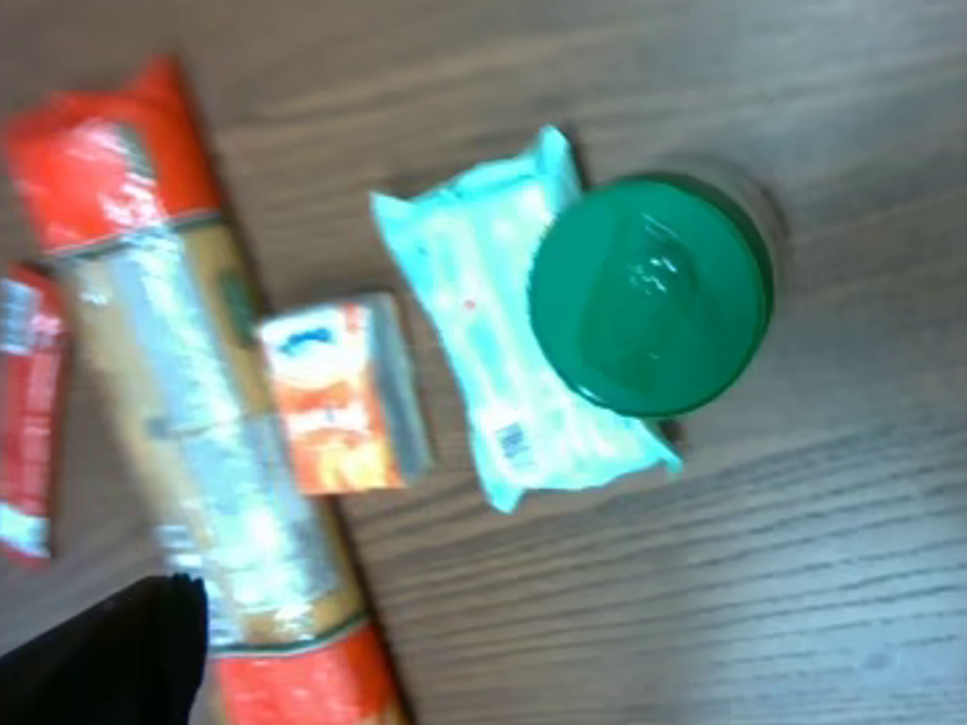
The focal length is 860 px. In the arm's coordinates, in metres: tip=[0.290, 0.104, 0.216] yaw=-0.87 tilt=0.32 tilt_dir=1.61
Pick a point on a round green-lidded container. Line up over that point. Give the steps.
Round green-lidded container: pixel (652, 264)
Going straight down, the gripper lands at: (734, 322)
Offset right in the picture ≈ -0.022 m
Offset up in the picture ≈ 0.014 m
Picture right, in the arm's axes = (cos(yaw), sin(yaw)) = (cos(-0.87), sin(-0.87)) = (0.645, -0.764)
Picture up, in the arm's axes = (-sin(yaw), cos(yaw)) = (0.764, 0.645)
Move = offset right × picture right + offset up × picture up = -0.022 × (0.645, -0.764) + 0.014 × (0.764, 0.645) = (-0.003, 0.026) m
Goal = tip + move = (0.290, 0.104) + (-0.003, 0.026) = (0.287, 0.130) m
Distance to move = √((-0.003)² + 0.026²) = 0.026 m
Lined up already (within 0.02 m)? 0.026 ≥ 0.02, so no
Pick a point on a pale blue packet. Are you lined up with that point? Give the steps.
Pale blue packet: pixel (553, 444)
Going straight down, the gripper lands at: (734, 322)
Offset right in the picture ≈ -0.072 m
Offset up in the picture ≈ -0.068 m
Picture right, in the arm's axes = (cos(yaw), sin(yaw)) = (cos(-0.87), sin(-0.87)) = (0.645, -0.764)
Picture up, in the arm's axes = (-sin(yaw), cos(yaw)) = (0.764, 0.645)
Move = offset right × picture right + offset up × picture up = -0.072 × (0.645, -0.764) + (-0.068) × (0.764, 0.645) = (-0.098, 0.011) m
Goal = tip + move = (0.290, 0.104) + (-0.098, 0.011) = (0.192, 0.115) m
Distance to move = √((-0.098)² + 0.011²) = 0.099 m
Lined up (within 0.02 m)? 0.099 ≥ 0.02, so no
